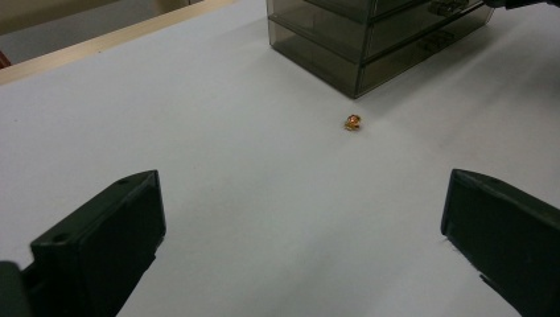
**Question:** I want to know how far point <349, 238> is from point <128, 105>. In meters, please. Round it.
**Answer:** about 0.24 meters

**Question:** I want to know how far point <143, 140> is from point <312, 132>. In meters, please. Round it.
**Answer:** about 0.14 meters

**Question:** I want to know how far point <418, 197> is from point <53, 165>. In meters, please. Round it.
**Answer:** about 0.28 meters

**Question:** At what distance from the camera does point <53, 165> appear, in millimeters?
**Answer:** about 228 millimeters

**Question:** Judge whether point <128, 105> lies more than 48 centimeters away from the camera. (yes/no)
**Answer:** no

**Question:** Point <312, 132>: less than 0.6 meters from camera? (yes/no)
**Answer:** yes

